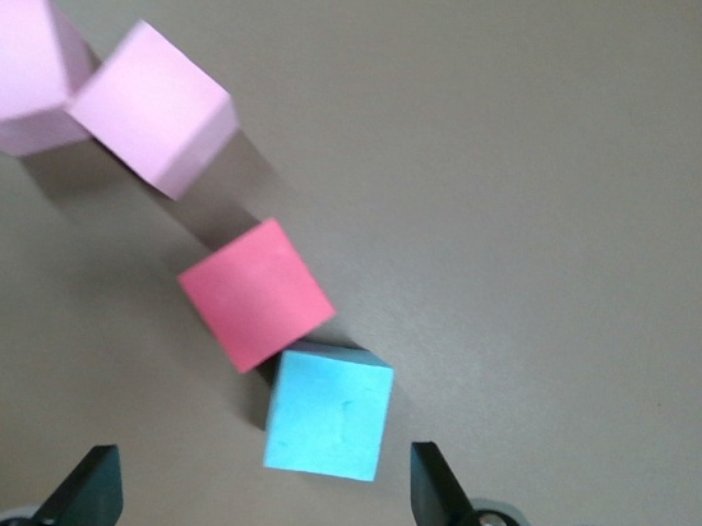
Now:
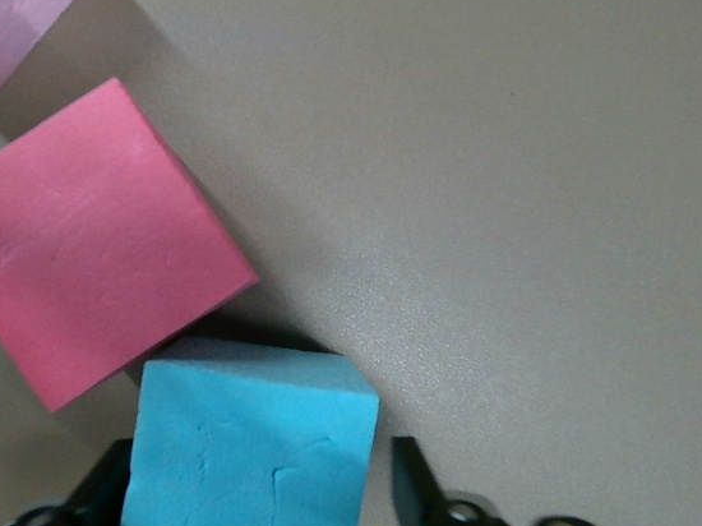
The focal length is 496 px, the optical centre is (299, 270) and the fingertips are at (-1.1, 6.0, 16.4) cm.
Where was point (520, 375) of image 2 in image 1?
[469, 364]
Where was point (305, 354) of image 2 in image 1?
[350, 350]
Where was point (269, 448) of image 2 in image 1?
[341, 392]
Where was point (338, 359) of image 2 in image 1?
[368, 353]
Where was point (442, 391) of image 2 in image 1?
[425, 372]
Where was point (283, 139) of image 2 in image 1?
[339, 228]
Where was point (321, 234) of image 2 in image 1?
[358, 282]
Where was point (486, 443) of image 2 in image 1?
[450, 403]
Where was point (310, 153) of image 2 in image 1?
[353, 236]
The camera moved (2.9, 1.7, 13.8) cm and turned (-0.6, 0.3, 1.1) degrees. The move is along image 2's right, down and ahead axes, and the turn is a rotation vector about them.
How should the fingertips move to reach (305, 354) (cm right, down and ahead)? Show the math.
In image 1: (350, 350)
Lens distortion: small
Corrected for the turn = (350, 350) rotated by (0.6, -0.3, -1.1) degrees = (349, 344)
Parallax in x = 349 - 305 = 44 px
Pixels from centre = 349 - 299 = 50 px
Depth = (focal length · move right - pixels from centre · move ahead) / parallax = (496 · 2.9 - 50 · 13.8) / 44 = (1438.4 - 690) / 44 = 748.4 / 44 = 17.0 cm
Right of the camera = (x - centre x) · depth / focal length = (305 - 299) · 17.0 / 496 = 0.2 cm
Down from the camera = (y - centre y) · depth / focal length = (354 - 270) · 17.0 / 496 = 2.9 cm
Offset = (right, down, depth) - fingertips = (0.2, 2.9, 17.0) - (-1.1, 6.0, 16.4) = (1.3, -3.1, 0.6) cm
Is that point where the fingertips would close? no
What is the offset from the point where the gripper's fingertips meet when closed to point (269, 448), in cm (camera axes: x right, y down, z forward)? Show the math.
In image 1: (341, 392)
Lens distortion: small
Corrected for the turn = (341, 392) rotated by (0.6, -0.3, -1.1) degrees = (341, 386)
Parallax in x = 341 - 269 = 72 px
Pixels from centre = 341 - 299 = 42 px
Depth = (focal length · move right - pixels from centre · move ahead) / parallax = (496 · 2.9 - 42 · 13.8) / 72 = (1438.4 - 579.6) / 72 = 858.8 / 72 = 11.9 cm
Right of the camera = (x - centre x) · depth / focal length = (269 - 299) · 11.9 / 496 = -0.7 cm
Down from the camera = (y - centre y) · depth / focal length = (448 - 270) · 11.9 / 496 = 4.3 cm
Offset = (right, down, depth) - fingertips = (-0.7, 4.3, 11.9) - (-1.1, 6.0, 16.4) = (0.4, -1.7, -4.5) cm
Is that point where the fingertips would close? no
